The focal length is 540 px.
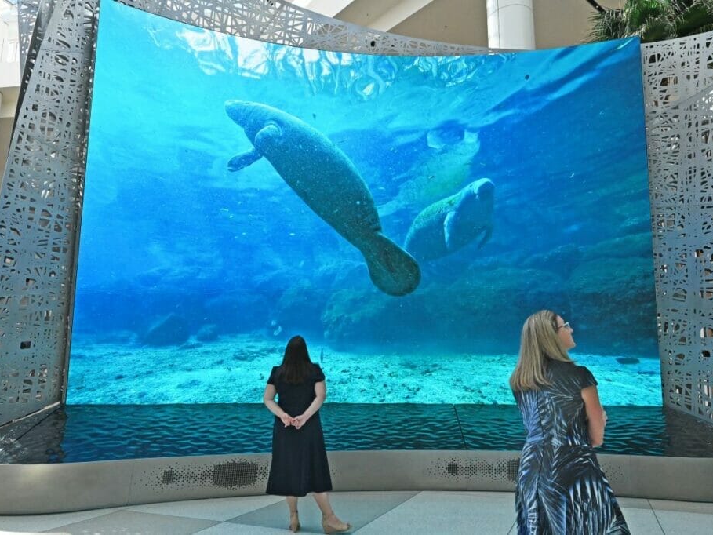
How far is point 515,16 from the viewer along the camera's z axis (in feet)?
41.0

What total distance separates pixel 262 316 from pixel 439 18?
31.8ft

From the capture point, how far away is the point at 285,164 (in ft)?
36.1

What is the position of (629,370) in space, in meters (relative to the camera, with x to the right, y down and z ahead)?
(4.55, 1.72, 8.87)

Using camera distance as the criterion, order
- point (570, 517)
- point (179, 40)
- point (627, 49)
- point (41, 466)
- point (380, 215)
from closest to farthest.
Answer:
point (570, 517), point (41, 466), point (627, 49), point (179, 40), point (380, 215)

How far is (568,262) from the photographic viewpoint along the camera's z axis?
10098mm

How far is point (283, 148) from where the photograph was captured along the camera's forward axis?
1080 centimetres

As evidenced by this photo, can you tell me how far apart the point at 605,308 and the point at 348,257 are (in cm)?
534

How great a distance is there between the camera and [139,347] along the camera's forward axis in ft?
34.3

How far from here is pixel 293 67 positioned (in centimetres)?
1151

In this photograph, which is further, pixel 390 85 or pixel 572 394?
pixel 390 85

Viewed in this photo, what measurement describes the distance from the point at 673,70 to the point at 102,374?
1028 cm

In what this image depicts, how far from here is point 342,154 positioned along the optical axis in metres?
11.2

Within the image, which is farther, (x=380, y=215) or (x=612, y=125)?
(x=380, y=215)

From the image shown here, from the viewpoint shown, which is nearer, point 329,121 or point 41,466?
point 41,466

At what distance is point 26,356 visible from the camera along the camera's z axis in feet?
20.4

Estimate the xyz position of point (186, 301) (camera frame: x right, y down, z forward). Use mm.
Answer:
(-3399, 683, 10925)

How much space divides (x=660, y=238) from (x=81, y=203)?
7688 mm

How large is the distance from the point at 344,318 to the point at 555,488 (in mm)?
9793

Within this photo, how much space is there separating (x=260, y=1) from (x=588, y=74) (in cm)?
572

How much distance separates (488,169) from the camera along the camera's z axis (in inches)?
449

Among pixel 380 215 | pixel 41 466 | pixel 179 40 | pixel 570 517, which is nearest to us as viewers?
pixel 570 517

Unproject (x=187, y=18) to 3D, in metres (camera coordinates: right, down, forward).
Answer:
(-2.56, -3.77, 8.28)
